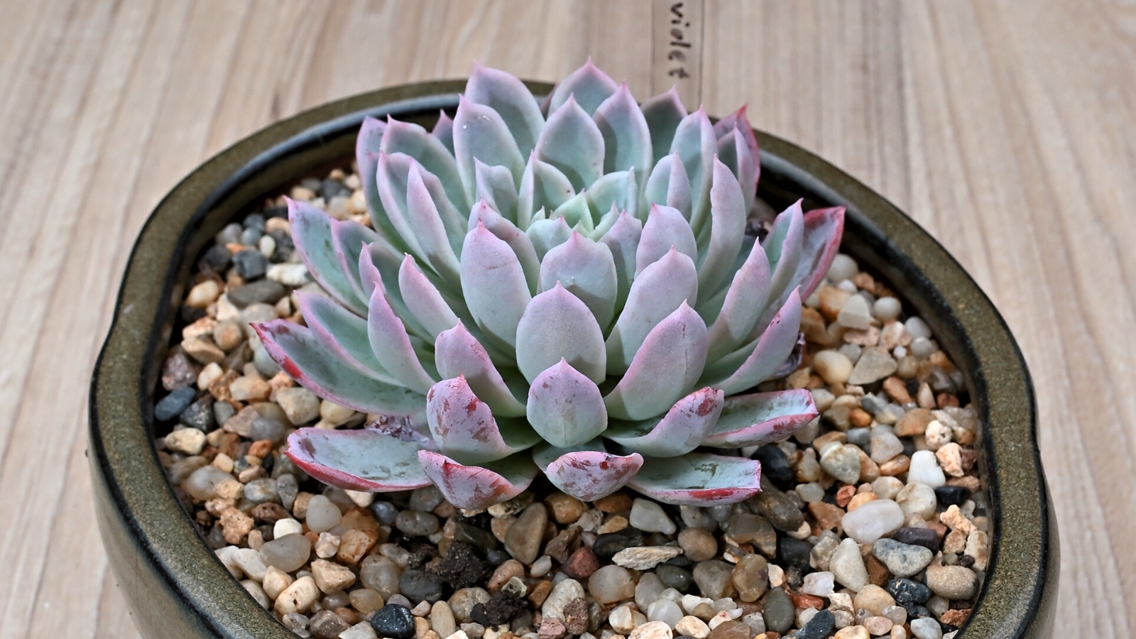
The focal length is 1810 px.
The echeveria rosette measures 123 millimetres across.
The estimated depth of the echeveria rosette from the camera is 363 millimetres.
